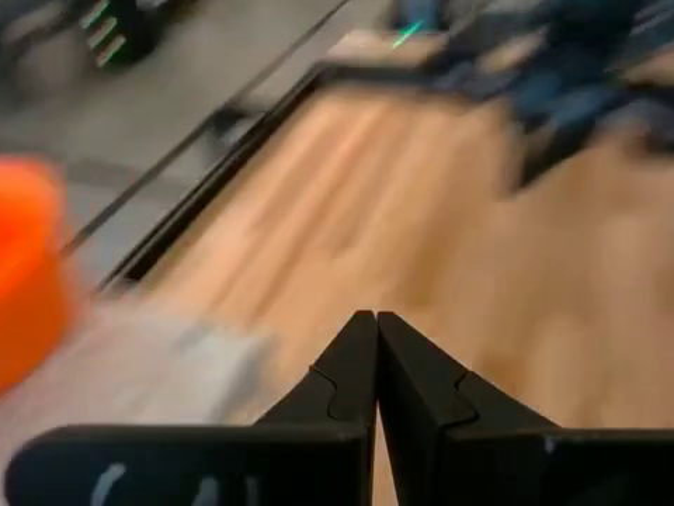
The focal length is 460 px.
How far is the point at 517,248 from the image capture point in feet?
1.405

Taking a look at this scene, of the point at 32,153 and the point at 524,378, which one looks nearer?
the point at 524,378

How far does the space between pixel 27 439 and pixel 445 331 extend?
287 mm

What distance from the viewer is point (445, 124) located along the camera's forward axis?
0.598 metres

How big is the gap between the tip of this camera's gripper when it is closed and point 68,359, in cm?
17.9

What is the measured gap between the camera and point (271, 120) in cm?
63.4

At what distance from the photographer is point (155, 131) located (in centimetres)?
249.4

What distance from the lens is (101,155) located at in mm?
2391

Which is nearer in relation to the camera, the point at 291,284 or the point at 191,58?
the point at 291,284

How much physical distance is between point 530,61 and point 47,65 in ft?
12.198

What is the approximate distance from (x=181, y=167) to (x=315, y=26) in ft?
5.753

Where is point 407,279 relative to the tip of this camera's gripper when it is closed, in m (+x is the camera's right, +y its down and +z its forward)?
(0.054, 0.004, 0.309)

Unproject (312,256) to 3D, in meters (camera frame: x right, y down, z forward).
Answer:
(-0.024, 0.004, 0.455)

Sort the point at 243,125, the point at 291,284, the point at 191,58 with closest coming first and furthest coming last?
the point at 291,284
the point at 243,125
the point at 191,58

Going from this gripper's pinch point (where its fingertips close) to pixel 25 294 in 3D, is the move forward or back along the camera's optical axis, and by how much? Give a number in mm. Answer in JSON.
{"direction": "forward", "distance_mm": 87}

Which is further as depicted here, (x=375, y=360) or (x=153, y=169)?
(x=153, y=169)

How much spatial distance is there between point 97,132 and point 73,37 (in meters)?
1.090

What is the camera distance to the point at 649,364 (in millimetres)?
329

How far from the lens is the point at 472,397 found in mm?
65

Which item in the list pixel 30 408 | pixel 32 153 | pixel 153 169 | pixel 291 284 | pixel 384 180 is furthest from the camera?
pixel 32 153

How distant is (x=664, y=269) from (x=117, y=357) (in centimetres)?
42.8

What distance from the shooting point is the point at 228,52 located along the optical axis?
10.381ft

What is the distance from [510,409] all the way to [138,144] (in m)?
2.669

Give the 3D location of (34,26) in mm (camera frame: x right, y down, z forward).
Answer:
(-1984, -1487, 2982)

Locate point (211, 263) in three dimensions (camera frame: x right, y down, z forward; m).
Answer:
(-0.129, 0.011, 0.468)

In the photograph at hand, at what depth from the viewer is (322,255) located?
0.455 meters

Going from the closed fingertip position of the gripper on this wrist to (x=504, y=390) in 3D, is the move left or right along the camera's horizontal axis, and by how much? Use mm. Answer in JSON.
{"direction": "right", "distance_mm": 112}
